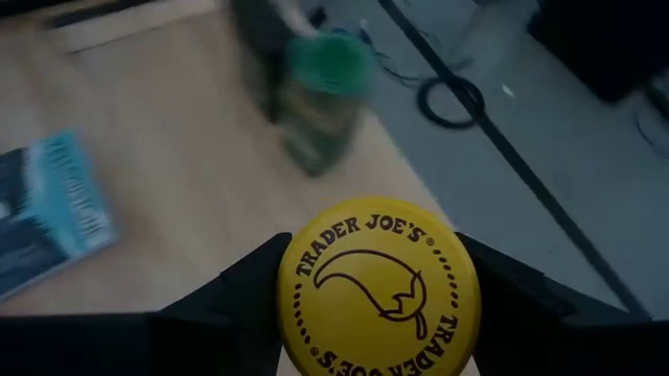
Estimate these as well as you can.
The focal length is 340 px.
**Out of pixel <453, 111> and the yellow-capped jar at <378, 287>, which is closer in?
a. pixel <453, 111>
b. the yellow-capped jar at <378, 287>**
b

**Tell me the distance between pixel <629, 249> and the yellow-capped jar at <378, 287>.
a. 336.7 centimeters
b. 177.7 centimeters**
b

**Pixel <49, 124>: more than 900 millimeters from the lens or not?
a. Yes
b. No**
b

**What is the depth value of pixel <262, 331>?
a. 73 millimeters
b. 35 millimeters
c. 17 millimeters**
a

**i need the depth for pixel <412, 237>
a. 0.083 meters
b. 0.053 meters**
a

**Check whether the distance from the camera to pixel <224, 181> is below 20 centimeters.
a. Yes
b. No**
b

